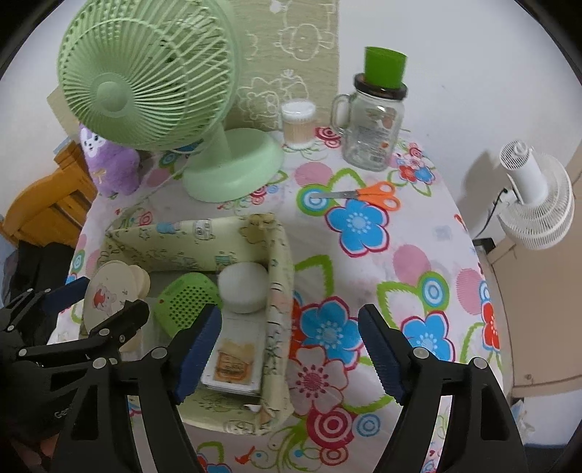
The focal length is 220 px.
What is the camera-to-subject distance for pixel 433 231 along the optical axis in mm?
262

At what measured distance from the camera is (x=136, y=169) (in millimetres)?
336

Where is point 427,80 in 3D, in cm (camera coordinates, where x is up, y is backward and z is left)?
(33.0, -28.0, -27.2)

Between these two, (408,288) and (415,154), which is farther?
(415,154)

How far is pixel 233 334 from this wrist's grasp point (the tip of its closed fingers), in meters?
0.07

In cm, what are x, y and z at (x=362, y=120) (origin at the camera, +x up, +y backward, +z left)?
(17.0, -25.1, -9.8)

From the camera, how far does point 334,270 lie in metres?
0.25

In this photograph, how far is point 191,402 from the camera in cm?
13.1

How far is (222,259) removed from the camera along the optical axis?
0.694 ft

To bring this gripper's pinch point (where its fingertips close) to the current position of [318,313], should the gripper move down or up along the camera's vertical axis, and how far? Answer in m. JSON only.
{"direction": "down", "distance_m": 0.031}

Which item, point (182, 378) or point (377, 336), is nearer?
point (182, 378)

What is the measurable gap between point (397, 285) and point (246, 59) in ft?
1.32

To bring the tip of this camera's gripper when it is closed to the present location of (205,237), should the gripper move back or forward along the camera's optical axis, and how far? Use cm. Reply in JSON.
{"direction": "forward", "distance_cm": 5.0}

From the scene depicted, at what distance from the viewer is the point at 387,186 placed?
0.30 meters

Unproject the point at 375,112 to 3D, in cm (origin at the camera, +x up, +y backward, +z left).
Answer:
(17.4, -23.2, -11.0)

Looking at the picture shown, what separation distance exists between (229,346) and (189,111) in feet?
0.66

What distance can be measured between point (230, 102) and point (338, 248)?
19.9 centimetres

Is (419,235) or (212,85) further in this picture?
(419,235)

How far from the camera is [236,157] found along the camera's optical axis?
0.32 m

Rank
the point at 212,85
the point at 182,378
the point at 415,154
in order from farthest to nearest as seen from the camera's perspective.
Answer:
the point at 415,154, the point at 212,85, the point at 182,378

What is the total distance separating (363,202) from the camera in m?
0.29

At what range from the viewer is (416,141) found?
0.36 meters

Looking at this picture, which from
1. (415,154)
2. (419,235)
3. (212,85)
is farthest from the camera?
(415,154)

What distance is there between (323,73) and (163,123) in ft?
0.95

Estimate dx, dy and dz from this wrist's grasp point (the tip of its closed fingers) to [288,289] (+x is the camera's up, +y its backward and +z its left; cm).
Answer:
(0.8, -3.0, 0.1)

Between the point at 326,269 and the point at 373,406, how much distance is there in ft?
0.53

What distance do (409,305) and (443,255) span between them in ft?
0.30
